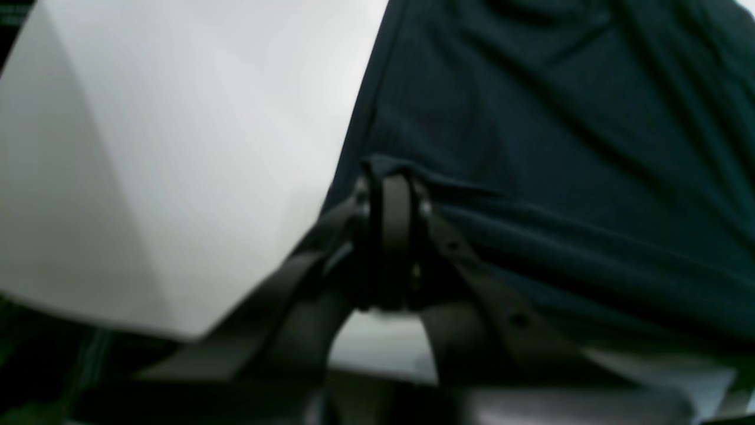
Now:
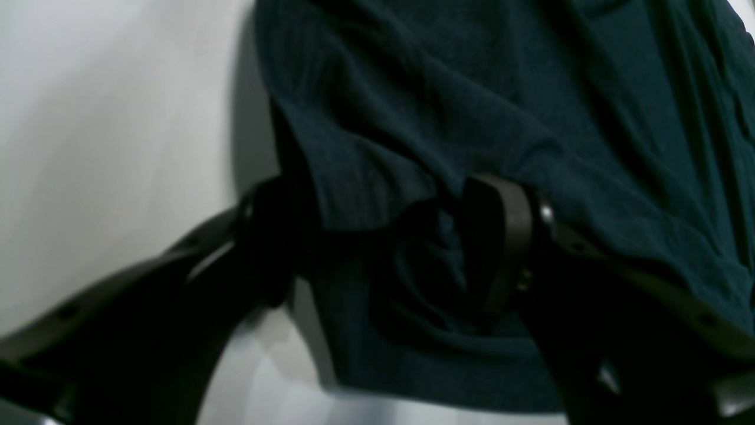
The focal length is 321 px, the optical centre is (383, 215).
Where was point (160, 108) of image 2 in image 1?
[305, 166]
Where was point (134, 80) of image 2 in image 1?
[295, 156]
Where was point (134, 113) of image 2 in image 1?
[296, 170]
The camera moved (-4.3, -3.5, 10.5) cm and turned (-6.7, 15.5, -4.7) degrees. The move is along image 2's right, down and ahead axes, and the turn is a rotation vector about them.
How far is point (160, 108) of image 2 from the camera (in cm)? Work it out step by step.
Match in image 1: (305, 166)
Lens distortion: small
With the camera's turn undone = (305, 166) rotated by (6.7, -15.5, 4.7) degrees = (207, 108)
Disparity in x = 207 − 160 = 47 px
Pixels from centre = 207 − 383 = -176 px
Depth = (focal length × move right − pixels from centre × move ahead) / disparity = (321 × (-4.3) − (-176) × 10.5) / 47 = (-1380.3 − (-1848)) / 47 = 467.7 / 47 = 10.0 cm
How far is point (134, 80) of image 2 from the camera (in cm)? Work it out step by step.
Match in image 1: (295, 156)
Lens distortion: small
With the camera's turn undone = (295, 156) rotated by (6.7, -15.5, 4.7) degrees = (194, 94)
Disparity in x = 194 − 134 = 60 px
Pixels from centre = 194 − 383 = -189 px
Depth = (focal length × move right − pixels from centre × move ahead) / disparity = (321 × (-4.3) − (-189) × 10.5) / 60 = (-1380.3 − (-1984.5)) / 60 = 604.2 / 60 = 10.1 cm
